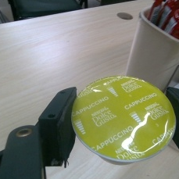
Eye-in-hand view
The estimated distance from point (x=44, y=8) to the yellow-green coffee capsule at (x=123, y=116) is 110 cm.
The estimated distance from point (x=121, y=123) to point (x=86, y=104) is 2 cm.
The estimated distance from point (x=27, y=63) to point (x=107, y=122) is 29 cm.
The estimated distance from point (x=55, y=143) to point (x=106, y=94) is 3 cm.
